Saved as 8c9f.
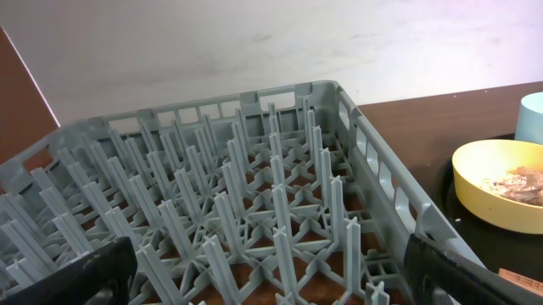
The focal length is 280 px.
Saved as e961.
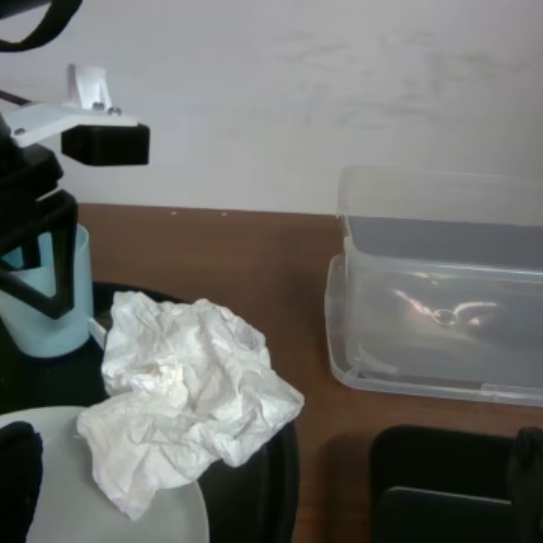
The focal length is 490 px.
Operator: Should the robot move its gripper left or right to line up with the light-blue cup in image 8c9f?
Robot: right
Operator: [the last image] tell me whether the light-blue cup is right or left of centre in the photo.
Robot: left
